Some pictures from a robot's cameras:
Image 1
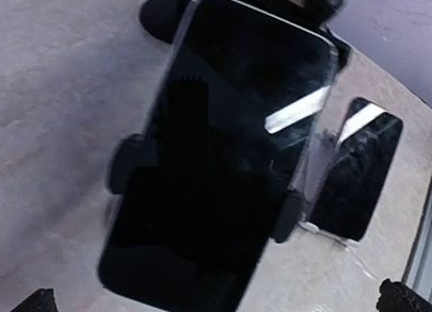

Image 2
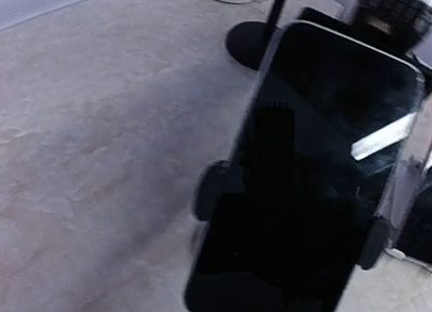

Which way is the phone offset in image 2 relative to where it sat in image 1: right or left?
Right

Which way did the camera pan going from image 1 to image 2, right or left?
Left

